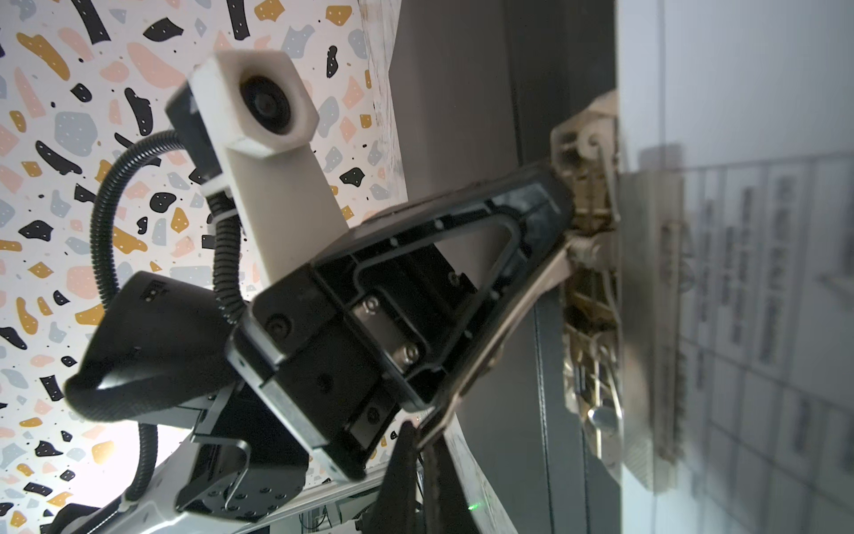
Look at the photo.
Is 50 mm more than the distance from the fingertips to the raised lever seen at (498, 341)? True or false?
true
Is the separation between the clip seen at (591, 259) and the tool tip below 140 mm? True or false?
true
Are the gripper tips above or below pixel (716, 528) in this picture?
above
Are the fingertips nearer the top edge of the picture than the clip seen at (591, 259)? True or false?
false
